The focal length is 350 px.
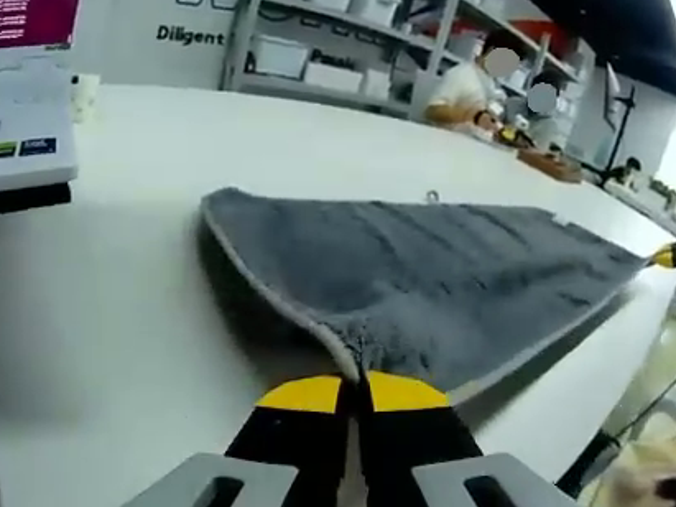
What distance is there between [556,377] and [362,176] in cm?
42.4

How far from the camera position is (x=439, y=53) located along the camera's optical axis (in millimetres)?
2340

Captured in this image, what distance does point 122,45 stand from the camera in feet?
5.96

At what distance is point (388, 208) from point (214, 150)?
0.939 ft

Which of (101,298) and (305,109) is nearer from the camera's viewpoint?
(101,298)

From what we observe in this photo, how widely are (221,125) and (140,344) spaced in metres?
0.56

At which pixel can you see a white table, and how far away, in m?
(114, 320), 0.195 m

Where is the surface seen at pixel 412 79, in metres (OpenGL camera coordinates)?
(0.706, 1.652, -2.993)

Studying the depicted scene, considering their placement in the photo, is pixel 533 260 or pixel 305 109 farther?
pixel 305 109

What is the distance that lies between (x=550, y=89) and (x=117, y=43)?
3.03m

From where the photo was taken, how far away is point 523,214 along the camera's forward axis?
59.3 cm

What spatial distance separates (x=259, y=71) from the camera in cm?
214.6

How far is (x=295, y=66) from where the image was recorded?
2254 millimetres

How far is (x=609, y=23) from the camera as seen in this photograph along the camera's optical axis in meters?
2.78

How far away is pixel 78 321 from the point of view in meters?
0.18

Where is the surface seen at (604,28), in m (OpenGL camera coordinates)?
(3.718, 3.016, -2.994)

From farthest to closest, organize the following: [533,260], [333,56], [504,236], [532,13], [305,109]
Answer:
[532,13] → [333,56] → [305,109] → [504,236] → [533,260]

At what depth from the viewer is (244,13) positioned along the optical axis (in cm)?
204.4

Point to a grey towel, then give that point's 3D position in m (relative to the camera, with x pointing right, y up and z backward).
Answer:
[418, 270], at (0.074, -0.017, -0.317)
